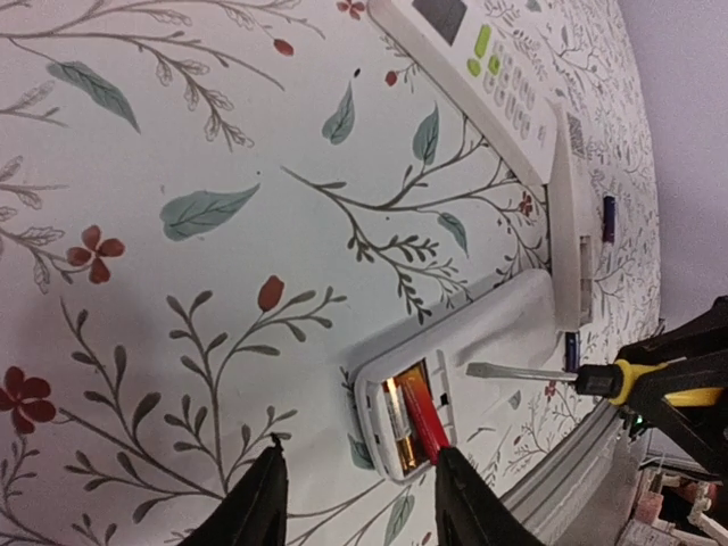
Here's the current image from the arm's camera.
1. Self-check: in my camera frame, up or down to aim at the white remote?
Up.
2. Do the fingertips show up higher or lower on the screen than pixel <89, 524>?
Higher.
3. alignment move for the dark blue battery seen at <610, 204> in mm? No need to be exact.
Right: 229mm, up: 9mm.
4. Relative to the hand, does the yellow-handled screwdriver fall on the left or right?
Right.
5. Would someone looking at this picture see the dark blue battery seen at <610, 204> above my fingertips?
Yep.
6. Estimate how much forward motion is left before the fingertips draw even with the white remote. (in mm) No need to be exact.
Around 123mm.
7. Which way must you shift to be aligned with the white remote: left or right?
Right.
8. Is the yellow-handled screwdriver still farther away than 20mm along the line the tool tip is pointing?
Yep.
